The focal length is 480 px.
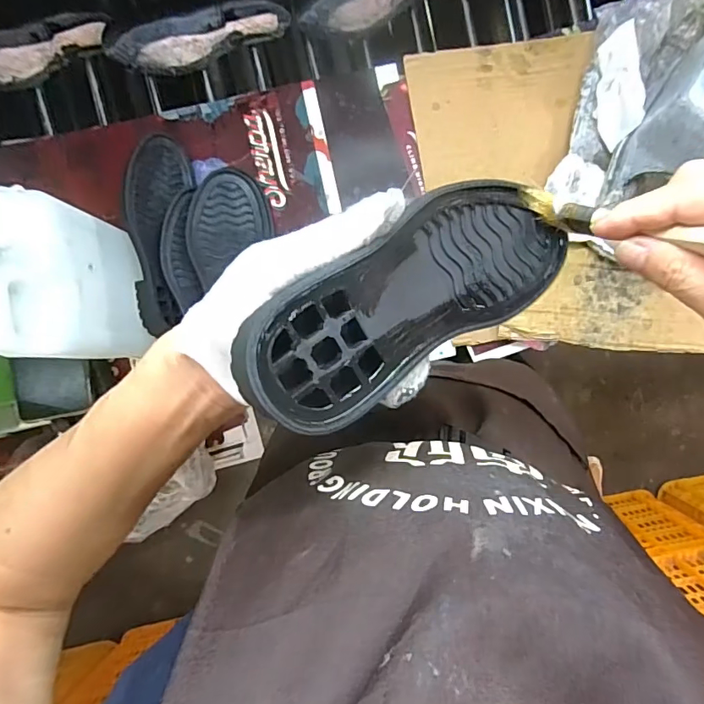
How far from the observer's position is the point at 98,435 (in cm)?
26.5

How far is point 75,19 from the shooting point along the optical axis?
0.58 m

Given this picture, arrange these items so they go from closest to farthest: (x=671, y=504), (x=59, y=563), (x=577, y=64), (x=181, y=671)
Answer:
(x=181, y=671) → (x=59, y=563) → (x=577, y=64) → (x=671, y=504)

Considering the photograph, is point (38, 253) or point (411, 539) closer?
point (411, 539)

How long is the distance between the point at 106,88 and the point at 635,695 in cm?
77.0

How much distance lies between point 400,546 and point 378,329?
0.306 ft

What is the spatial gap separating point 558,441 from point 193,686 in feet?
1.03

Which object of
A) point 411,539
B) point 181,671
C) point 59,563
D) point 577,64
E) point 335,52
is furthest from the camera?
point 335,52

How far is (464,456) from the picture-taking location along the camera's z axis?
0.27 meters

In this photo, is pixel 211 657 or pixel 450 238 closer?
pixel 211 657

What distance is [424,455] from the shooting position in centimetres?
26.8

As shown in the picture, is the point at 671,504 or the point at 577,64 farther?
the point at 671,504

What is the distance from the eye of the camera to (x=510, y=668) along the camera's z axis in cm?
14.7

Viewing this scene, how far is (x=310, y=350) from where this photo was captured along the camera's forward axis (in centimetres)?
20.2

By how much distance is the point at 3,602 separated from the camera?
275 mm

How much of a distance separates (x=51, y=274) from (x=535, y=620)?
0.43 metres

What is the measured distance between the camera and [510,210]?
10.81 inches

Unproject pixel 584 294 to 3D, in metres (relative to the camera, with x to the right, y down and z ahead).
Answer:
(0.267, -0.065, 0.517)

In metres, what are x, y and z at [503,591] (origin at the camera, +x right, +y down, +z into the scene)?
(0.055, 0.086, 0.161)

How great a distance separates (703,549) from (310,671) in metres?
1.08

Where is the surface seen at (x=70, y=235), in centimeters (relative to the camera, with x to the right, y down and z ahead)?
(-22.5, -9.4, 44.5)

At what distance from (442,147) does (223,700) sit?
0.53 m

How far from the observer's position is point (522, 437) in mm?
355
